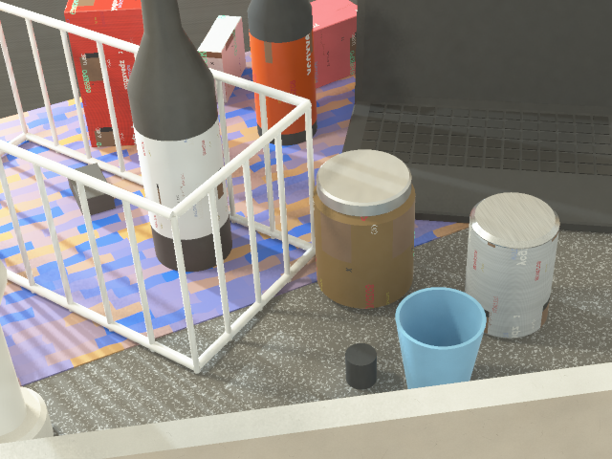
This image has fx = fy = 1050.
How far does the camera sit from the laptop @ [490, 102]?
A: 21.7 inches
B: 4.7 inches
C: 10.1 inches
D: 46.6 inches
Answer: D
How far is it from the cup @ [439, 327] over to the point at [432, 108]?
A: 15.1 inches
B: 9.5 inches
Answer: A
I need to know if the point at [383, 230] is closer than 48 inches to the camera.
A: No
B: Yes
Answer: B
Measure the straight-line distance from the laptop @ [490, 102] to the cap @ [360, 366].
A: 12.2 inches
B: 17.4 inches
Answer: B
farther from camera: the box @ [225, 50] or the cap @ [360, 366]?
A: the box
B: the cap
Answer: A
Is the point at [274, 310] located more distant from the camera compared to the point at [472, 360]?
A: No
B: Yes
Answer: B
